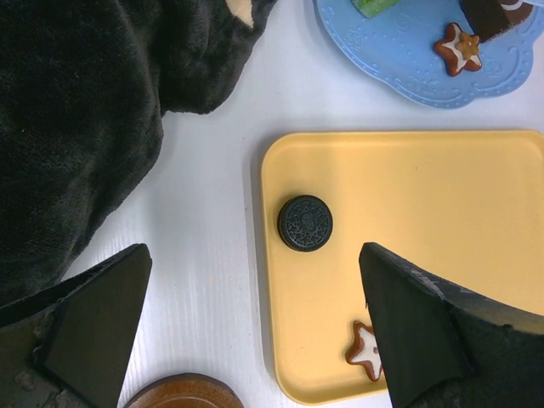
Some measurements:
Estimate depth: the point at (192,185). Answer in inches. 11.5 in
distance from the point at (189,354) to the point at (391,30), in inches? 13.3 in
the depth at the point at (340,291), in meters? 0.315 m
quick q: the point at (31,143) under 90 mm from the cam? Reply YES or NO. NO
